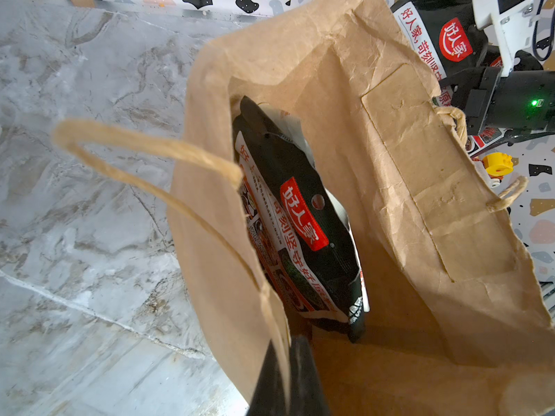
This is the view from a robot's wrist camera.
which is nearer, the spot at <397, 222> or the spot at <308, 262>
the spot at <308, 262>
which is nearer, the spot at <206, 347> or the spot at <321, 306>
the spot at <321, 306>
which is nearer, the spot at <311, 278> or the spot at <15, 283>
the spot at <311, 278>
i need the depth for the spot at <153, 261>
32 cm
